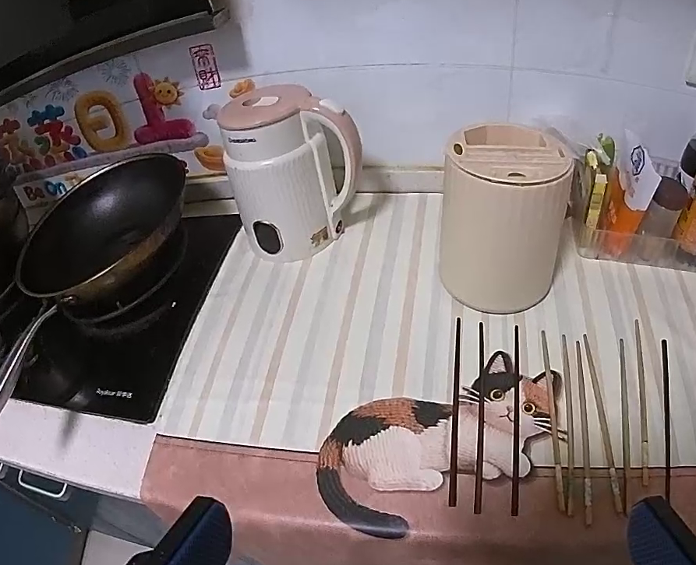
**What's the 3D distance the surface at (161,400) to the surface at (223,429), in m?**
0.101 m

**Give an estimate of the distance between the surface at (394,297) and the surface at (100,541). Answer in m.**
1.209 m

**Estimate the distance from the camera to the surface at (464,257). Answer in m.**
0.530 m

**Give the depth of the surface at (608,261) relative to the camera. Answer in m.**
0.602 m

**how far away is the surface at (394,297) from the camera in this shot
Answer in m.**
0.608 m

